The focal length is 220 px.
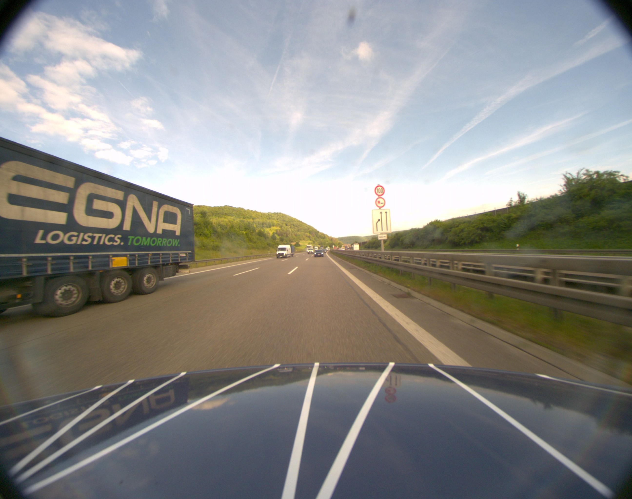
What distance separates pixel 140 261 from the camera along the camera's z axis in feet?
26.0

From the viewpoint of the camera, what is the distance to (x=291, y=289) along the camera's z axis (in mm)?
9143

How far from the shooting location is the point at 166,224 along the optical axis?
30.9 feet

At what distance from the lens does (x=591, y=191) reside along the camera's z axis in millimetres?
25253

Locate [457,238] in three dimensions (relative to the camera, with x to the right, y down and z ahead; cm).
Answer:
(2497, -233, 3961)

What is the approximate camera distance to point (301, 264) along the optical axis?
23.9 metres

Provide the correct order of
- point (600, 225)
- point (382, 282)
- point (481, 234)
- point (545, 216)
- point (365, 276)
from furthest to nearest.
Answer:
point (481, 234) > point (545, 216) > point (600, 225) > point (365, 276) > point (382, 282)

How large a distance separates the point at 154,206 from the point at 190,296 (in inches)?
149

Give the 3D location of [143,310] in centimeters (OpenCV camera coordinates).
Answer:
(-515, 172, 658)

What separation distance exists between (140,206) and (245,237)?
67.6 m

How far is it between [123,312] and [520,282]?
34.7 feet

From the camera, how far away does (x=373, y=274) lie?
12.1m

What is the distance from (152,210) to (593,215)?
38866 millimetres

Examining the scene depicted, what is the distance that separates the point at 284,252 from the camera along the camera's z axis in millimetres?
42044

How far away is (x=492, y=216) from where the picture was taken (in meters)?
36.0

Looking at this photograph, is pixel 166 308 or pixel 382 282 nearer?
pixel 166 308

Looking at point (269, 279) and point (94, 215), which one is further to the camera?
point (269, 279)

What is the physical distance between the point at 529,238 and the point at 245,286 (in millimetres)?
34962

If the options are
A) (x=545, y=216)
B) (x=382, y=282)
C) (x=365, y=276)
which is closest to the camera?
(x=382, y=282)

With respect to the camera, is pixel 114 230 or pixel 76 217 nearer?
pixel 76 217

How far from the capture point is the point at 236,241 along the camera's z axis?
59870 millimetres

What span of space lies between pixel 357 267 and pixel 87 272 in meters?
14.6

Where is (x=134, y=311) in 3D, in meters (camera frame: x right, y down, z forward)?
(-5.31, 1.74, 6.46)
